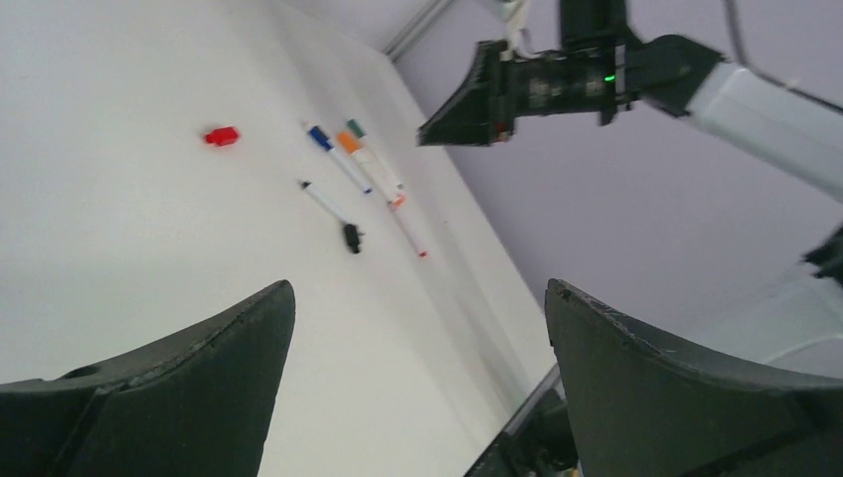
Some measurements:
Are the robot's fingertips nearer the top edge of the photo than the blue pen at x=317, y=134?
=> No.
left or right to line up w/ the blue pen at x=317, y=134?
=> I'd say left.
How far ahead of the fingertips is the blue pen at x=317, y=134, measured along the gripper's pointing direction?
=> About 348mm along the axis.
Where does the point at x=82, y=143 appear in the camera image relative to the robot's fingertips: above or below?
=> The point at x=82, y=143 appears above the robot's fingertips in the camera image.
